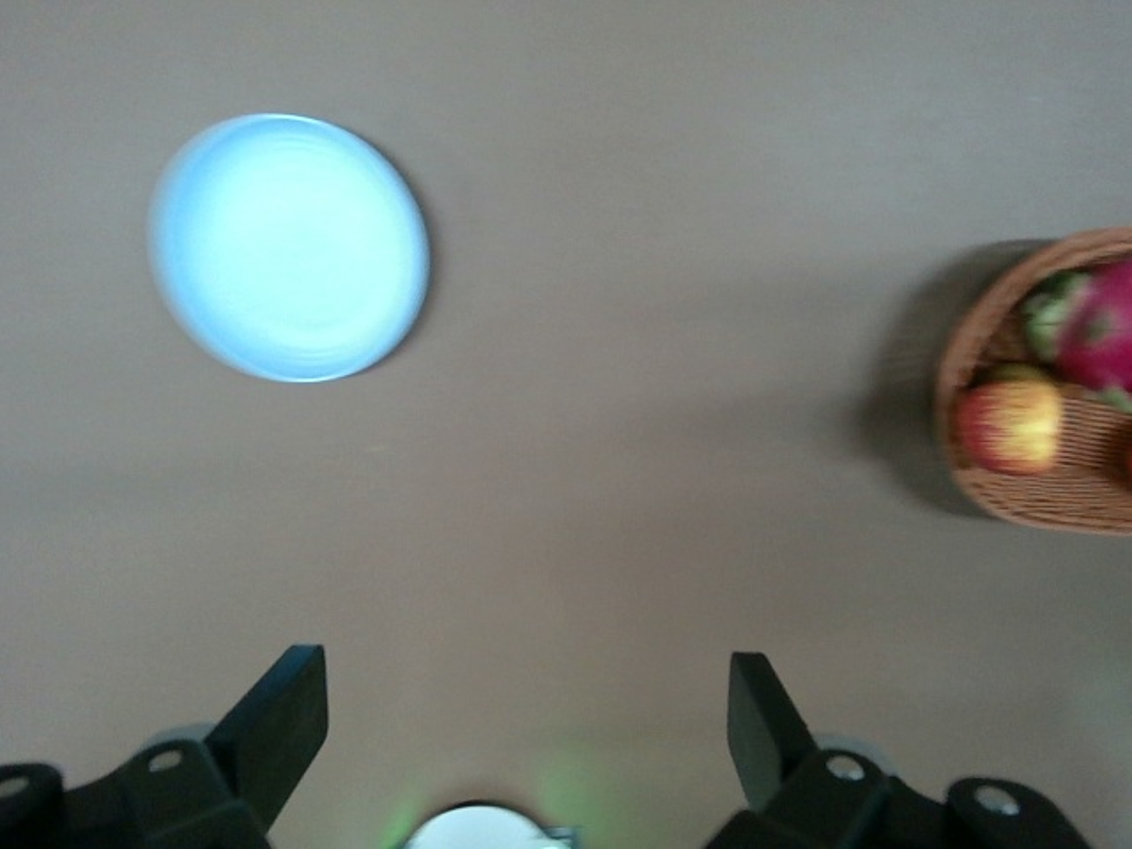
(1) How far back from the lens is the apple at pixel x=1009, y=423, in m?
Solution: Maybe 0.482 m.
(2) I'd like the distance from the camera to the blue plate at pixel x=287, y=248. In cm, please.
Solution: It's about 54.0 cm away.
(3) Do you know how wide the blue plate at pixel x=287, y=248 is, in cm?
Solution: 22.5 cm, roughly.
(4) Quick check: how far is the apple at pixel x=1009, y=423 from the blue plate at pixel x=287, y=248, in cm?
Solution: ~55.6 cm
